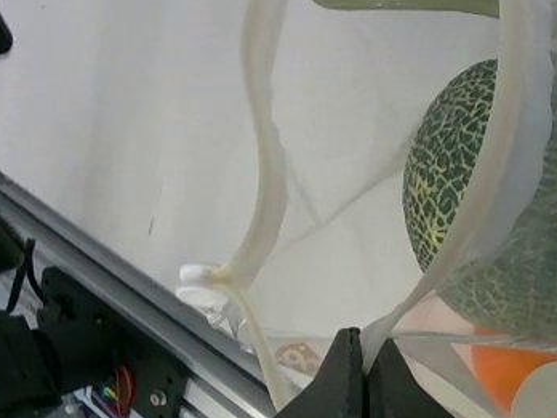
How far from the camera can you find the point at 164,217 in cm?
53.3

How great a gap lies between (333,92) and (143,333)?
0.278 m

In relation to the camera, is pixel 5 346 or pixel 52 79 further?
pixel 52 79

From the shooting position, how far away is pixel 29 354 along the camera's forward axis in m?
0.505

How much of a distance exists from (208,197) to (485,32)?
24.5 cm

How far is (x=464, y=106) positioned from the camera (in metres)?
0.205

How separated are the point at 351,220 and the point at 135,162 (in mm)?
225

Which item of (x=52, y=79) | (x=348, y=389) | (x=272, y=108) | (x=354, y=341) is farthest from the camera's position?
(x=52, y=79)

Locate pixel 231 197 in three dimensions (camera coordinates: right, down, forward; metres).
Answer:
(-0.034, -0.008, 0.482)

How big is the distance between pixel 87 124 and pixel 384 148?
308 mm

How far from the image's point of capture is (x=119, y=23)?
0.544 meters

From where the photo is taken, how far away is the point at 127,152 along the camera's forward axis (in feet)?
1.820

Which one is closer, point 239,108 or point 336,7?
point 336,7

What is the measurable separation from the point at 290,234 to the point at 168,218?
0.446 ft

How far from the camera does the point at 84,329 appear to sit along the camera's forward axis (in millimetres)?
561

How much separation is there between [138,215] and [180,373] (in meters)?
0.138

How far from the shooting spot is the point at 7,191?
27.69 inches

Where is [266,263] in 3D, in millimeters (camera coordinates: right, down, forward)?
(-8, 39, 450)

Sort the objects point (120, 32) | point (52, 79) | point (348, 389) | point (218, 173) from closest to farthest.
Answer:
1. point (348, 389)
2. point (218, 173)
3. point (120, 32)
4. point (52, 79)

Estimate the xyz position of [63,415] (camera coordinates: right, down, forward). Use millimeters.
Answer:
(-219, 212, 663)

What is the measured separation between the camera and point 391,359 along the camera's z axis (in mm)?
115

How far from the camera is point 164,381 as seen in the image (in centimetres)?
54.3

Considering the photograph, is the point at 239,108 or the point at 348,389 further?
the point at 239,108
